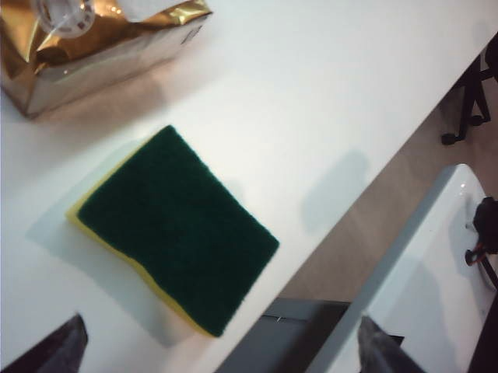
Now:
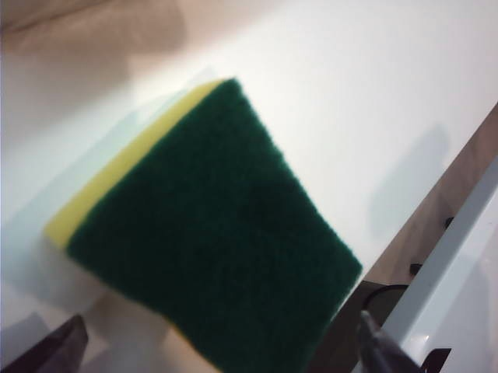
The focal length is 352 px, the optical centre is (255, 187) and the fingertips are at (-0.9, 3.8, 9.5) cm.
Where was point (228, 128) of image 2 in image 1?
[169, 152]
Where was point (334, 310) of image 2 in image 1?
[259, 270]
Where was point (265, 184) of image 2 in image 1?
[196, 184]
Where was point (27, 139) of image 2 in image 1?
[52, 168]
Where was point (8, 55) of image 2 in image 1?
[44, 123]
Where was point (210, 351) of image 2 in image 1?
[167, 286]
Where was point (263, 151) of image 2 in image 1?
[194, 165]
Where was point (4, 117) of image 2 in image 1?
[40, 156]
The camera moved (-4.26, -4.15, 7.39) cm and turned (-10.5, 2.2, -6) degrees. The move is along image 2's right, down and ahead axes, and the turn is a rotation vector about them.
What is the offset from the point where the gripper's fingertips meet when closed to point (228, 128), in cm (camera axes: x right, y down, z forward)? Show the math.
Same point in image 1: (169, 152)
Lens distortion: small
Without the rotation = (169, 152) rotated by (10.5, -2.2, 6) degrees = (159, 74)
Disparity in x = 159 - 228 = -69 px
Pixels from centre = 159 - 255 = -96 px
Depth = (focal length * move right - pixels from centre * move ahead) / disparity = (352 * (-4.26) - (-96) * 7.39) / (-69) = (-1499.52 - (-709.44)) / (-69) = -790.08 / (-69) = 11.5 cm
Right of the camera = (x - centre x) * depth / focal length = (228 - 255) * 11.5 / 352 = -0.9 cm
Down from the camera = (y - centre y) * depth / focal length = (128 - 187) * 11.5 / 352 = -1.9 cm
From the fingertips = (right, down, depth) - fingertips = (-0.9, -1.9, 11.5) - (-0.9, 3.8, 9.5) = (0.0, -5.7, 2.0) cm
Between the fingers? no
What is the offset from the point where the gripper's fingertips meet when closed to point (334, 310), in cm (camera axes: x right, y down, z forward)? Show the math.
Same point in image 1: (259, 270)
Lens distortion: small
Without the rotation = (259, 270) rotated by (10.5, -2.2, 6) degrees = (240, 203)
Disparity in y = 203 - 310 = -107 px
Pixels from centre = 203 - 187 = 16 px
Depth = (focal length * move down - pixels from centre * move ahead) / disparity = (352 * (-4.15) - 16 * 7.39) / (-107) = (-1460.8 - 118.24) / (-107) = -1579.04 / (-107) = 14.8 cm
Right of the camera = (x - centre x) * depth / focal length = (334 - 255) * 14.8 / 352 = 3.3 cm
Down from the camera = (y - centre y) * depth / focal length = (310 - 187) * 14.8 / 352 = 5.2 cm
From the fingertips = (right, down, depth) - fingertips = (3.3, 5.2, 14.8) - (-0.9, 3.8, 9.5) = (4.2, 1.4, 5.3) cm
Between the fingers? no
